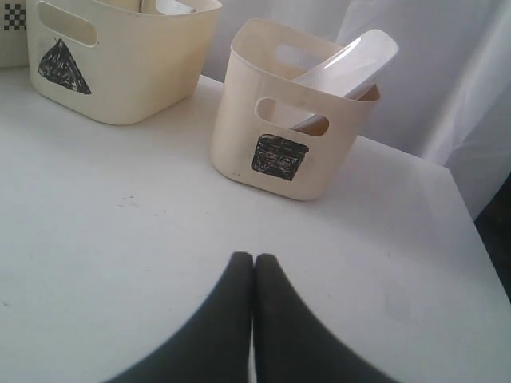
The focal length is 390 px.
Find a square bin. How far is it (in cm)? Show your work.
Location: (292, 132)
Opposite edges: (223, 91), (356, 135)
Size in the image = √((356 − 223)² + (135 − 91)²) = 140 px
Actual size ≈ 15.3 cm
Depth = focal length × actual size ÷ size in the image = 390 × 15.3 ÷ 140 = 42.6 cm
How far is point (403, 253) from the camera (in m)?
0.465
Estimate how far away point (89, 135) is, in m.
0.479
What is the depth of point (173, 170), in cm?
46.8
